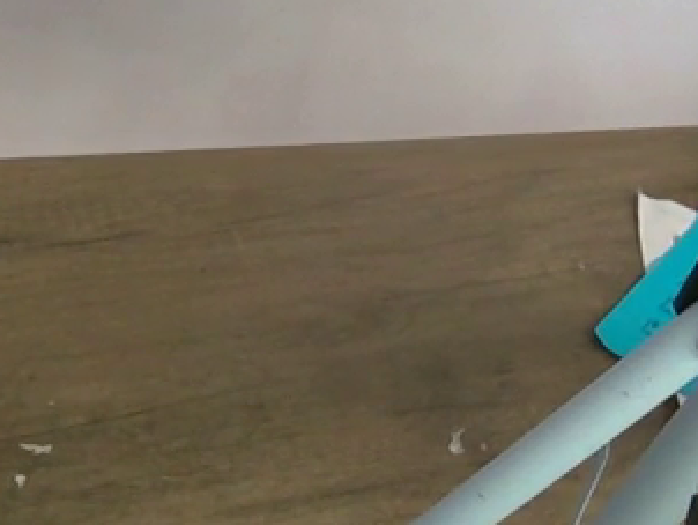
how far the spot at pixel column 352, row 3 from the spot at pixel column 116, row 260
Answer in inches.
Measured in 3D, the distance from the spot at pixel column 352, row 3 to the spot at pixel column 116, row 260 is 9.9 in.
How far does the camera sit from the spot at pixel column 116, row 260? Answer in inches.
The range from the camera to the spot at pixel column 116, row 260 is 22.3 in.
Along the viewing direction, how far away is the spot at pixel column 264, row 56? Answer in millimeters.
The camera is separated from the spot at pixel column 264, row 56 by 644 mm.
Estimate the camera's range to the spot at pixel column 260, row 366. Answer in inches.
The spot at pixel column 260, row 366 is at a depth of 21.0 in.
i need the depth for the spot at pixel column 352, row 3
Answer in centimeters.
Looking through the camera, the spot at pixel column 352, row 3 is about 64.6 cm away.
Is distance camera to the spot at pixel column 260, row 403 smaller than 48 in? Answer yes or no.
yes
